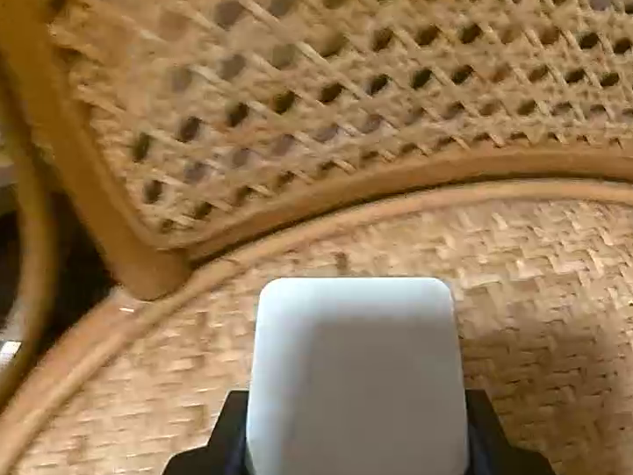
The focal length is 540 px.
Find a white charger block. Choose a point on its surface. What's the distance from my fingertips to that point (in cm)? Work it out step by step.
Where the fingertips would meet: pixel (356, 408), depth ≈ 13.1 cm
White charger block: pixel (357, 415), depth ≈ 9.8 cm
Forward = object depth - fingertip depth = 9.8 - 13.1 = -3.3 cm
Right of the fingertips ≈ 0.0 cm
Down from the fingertips ≈ -0.7 cm
Distance = √(forward² + right² + down²) = √((-3.3)² + 0.0² + (-0.7)²) = 3.4 cm
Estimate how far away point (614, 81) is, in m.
0.162
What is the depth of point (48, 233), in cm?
14.1
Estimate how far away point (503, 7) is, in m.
0.136
